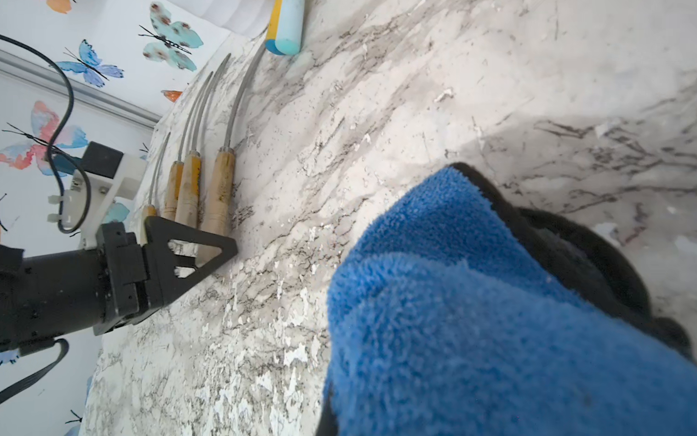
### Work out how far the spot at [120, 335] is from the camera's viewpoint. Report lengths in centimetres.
roughly 54.6 cm

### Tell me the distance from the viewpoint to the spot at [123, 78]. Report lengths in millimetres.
roughly 674 mm

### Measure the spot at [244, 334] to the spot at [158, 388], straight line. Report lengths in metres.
roughly 0.199 m

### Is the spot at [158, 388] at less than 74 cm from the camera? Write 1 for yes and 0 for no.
1

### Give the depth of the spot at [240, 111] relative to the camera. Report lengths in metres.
roughly 0.399 m

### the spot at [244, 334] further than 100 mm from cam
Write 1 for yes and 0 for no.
1

